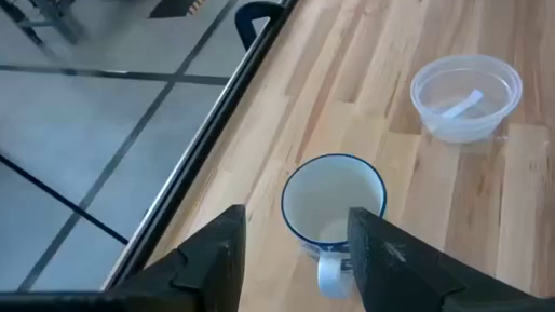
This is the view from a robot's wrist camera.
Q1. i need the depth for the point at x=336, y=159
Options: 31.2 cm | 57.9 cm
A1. 31.2 cm

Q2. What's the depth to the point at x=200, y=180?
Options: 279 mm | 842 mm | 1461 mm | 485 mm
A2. 485 mm

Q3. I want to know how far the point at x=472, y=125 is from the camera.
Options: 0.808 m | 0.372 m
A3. 0.372 m

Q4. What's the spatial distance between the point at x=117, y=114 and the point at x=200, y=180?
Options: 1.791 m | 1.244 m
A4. 1.791 m

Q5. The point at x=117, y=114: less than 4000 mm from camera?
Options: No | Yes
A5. Yes

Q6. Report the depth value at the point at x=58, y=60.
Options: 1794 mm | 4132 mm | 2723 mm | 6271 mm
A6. 2723 mm

